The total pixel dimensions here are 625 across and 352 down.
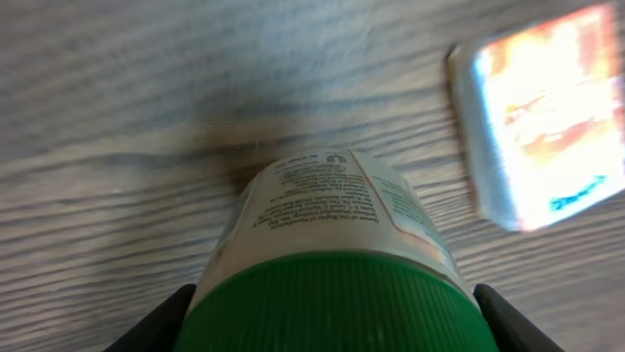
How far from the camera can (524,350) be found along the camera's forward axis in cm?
6.0

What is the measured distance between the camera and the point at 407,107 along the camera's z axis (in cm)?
15.1

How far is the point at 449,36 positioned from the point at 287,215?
114 mm

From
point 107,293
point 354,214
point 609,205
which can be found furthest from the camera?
point 609,205

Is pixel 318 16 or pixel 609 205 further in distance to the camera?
pixel 609 205

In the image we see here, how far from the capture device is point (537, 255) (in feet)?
0.568

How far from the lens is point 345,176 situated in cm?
9.5

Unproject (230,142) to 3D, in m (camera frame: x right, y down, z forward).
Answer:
(-0.033, -0.013, 0.145)

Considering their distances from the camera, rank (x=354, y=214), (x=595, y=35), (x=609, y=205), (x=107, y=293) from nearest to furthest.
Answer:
(x=354, y=214), (x=595, y=35), (x=107, y=293), (x=609, y=205)

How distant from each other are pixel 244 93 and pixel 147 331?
0.097 metres

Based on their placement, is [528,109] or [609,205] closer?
[528,109]

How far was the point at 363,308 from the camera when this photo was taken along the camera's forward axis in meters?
0.056

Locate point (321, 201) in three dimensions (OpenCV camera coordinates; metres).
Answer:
(0.002, 0.006, 0.081)

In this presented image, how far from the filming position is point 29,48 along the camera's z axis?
130 mm

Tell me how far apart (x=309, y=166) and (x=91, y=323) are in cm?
12.3

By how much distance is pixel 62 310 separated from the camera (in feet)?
0.488

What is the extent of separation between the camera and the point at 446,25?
0.147 meters

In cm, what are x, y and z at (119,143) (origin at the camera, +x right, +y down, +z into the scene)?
(-7.4, -1.3, 13.9)

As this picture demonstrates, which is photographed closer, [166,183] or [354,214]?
[354,214]

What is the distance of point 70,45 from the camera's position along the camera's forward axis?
13.1 cm

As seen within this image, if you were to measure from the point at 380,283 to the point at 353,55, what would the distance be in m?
0.107

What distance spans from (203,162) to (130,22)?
0.186ft

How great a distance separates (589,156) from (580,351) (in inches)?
4.64
